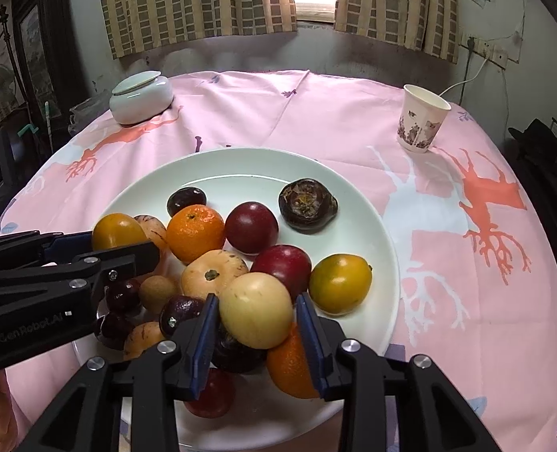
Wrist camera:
Between the surface at 268,324 and the white plate at 230,168, which is nearer the lens? the surface at 268,324
Depth of the pale yellow fruit at 256,310 from the viewer? around 9.5 cm
Give the depth of the surface at 101,350 relative to the camera. around 12.6 cm
What's the z-distance of the surface at 290,392 from the camera? around 10.7 cm
Verify: the pink printed tablecloth at 322,108 has smaller depth from the camera than the surface at 149,188. Answer yes or no. no
Pick the farther one: the surface at 226,136 or the surface at 207,213. the surface at 226,136
Find the distance between the surface at 256,419 and the camera. around 10.7 cm
